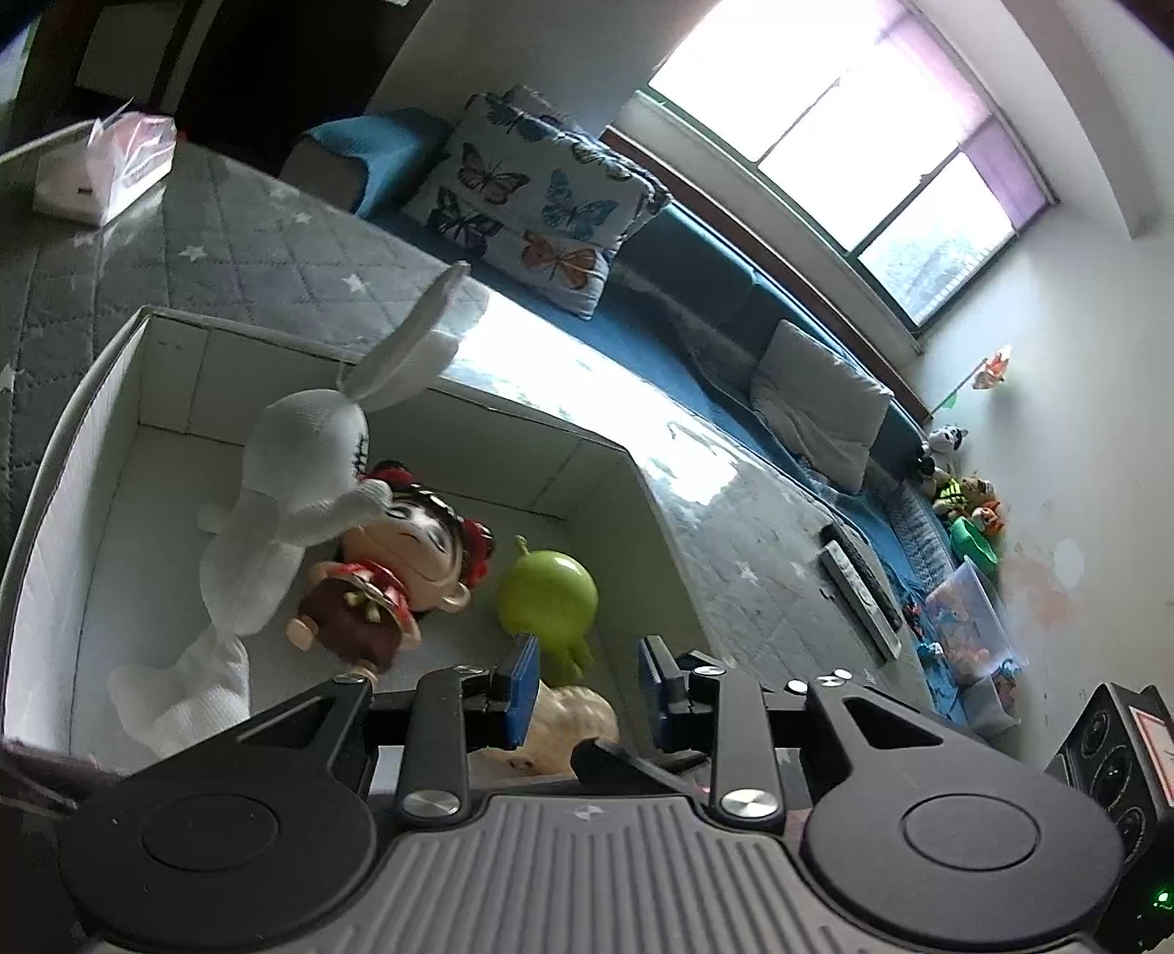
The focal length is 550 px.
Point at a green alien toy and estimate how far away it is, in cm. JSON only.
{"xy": [551, 588], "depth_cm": 24.8}
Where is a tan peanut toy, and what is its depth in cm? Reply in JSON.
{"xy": [573, 720], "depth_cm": 21.2}
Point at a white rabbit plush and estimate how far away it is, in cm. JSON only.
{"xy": [294, 470], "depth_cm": 16.8}
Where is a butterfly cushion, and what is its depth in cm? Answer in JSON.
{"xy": [536, 206], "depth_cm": 130.9}
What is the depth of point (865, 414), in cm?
186.9
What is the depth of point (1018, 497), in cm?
177.8
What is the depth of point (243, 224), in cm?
33.4
